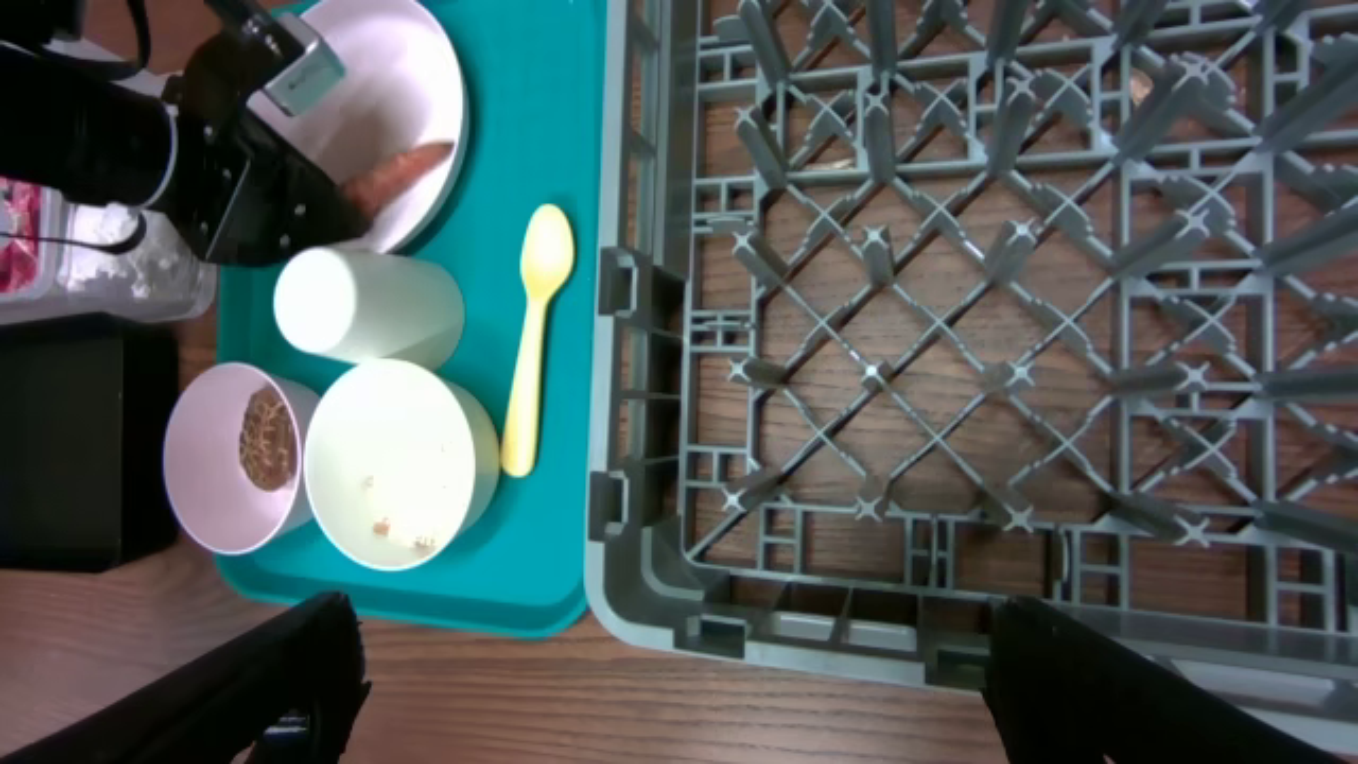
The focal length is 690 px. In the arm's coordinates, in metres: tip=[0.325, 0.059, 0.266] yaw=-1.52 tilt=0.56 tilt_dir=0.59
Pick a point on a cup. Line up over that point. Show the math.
Cup: pixel (366, 304)
Going straight down, the gripper lands at: (838, 469)
Error right in the image: about -0.241 m
Error up in the image: about 0.086 m
Image right, in the arm's axes = (cos(yaw), sin(yaw)) = (cos(-1.52), sin(-1.52)) = (0.051, -0.999)
Image up, in the arm's axes = (-sin(yaw), cos(yaw)) = (0.999, 0.051)
Move = error right * image right + error up * image up = -0.241 * (0.051, -0.999) + 0.086 * (0.999, 0.051) = (0.074, 0.245) m
Target = tip + move = (0.325, 0.059) + (0.074, 0.245) = (0.399, 0.304) m
Distance to move = sqrt(0.074^2 + 0.245^2) = 0.256 m
Lined up before moving (within 0.02 m)? 0.256 >= 0.02, so no
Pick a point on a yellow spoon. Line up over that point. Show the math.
Yellow spoon: pixel (548, 242)
Going straight down, the gripper lands at: (838, 469)
Error right in the image: about -0.165 m
Error up in the image: about 0.128 m
Image right, in the arm's axes = (cos(yaw), sin(yaw)) = (cos(-1.52), sin(-1.52)) = (0.051, -0.999)
Image up, in the arm's axes = (-sin(yaw), cos(yaw)) = (0.999, 0.051)
Move = error right * image right + error up * image up = -0.165 * (0.051, -0.999) + 0.128 * (0.999, 0.051) = (0.119, 0.171) m
Target = tip + move = (0.325, 0.059) + (0.119, 0.171) = (0.444, 0.230) m
Distance to move = sqrt(0.119^2 + 0.171^2) = 0.208 m
Lined up before moving (within 0.02 m)? 0.208 >= 0.02, so no
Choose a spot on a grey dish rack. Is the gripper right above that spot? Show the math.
Grey dish rack: pixel (822, 117)
Going straight down, the gripper lands at: (838, 469)
Error right in the image: about -0.006 m
Error up in the image: about 0.177 m
Image right, in the arm's axes = (cos(yaw), sin(yaw)) = (cos(-1.52), sin(-1.52)) = (0.051, -0.999)
Image up, in the arm's axes = (-sin(yaw), cos(yaw)) = (0.999, 0.051)
Move = error right * image right + error up * image up = -0.006 * (0.051, -0.999) + 0.177 * (0.999, 0.051) = (0.177, 0.015) m
Target = tip + move = (0.325, 0.059) + (0.177, 0.015) = (0.502, 0.074) m
Distance to move = sqrt(0.177^2 + 0.015^2) = 0.178 m
Lined up (within 0.02 m)? 0.178 >= 0.02, so no
